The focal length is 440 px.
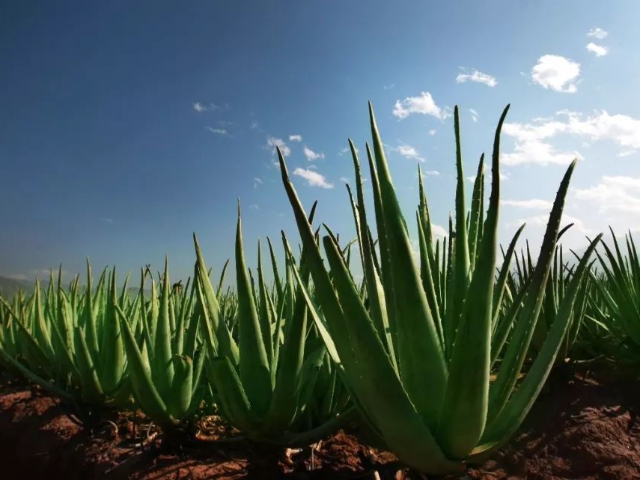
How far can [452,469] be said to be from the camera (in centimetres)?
80

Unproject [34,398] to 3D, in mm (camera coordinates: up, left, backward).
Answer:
(-1052, 1882, -2981)

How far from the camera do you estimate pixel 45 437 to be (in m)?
2.28

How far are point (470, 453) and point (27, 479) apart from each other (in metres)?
2.23

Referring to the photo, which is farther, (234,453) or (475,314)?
(234,453)

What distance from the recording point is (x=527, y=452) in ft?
5.71

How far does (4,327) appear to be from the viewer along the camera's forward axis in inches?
144

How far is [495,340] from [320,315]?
529mm

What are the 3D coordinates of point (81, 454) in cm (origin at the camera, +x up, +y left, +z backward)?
(-87, 97, -182)

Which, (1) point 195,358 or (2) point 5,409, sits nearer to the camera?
(1) point 195,358

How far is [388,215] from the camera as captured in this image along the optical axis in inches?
30.3

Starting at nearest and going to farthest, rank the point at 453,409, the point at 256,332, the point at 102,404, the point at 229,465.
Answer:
the point at 453,409
the point at 256,332
the point at 229,465
the point at 102,404

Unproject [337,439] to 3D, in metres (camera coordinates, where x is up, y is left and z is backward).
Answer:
(-0.75, -0.07, -1.64)

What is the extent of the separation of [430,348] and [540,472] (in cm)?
121

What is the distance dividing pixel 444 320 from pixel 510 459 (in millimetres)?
1079

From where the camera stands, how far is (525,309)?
0.89m

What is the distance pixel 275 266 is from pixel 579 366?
6.84 feet

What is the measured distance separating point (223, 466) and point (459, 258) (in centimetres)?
98

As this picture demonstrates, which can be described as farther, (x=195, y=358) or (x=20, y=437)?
(x=20, y=437)

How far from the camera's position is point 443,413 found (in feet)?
2.59

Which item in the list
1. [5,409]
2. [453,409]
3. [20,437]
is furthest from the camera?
[5,409]

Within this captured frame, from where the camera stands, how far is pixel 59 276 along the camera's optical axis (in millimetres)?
2800

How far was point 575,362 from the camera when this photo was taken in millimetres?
2359
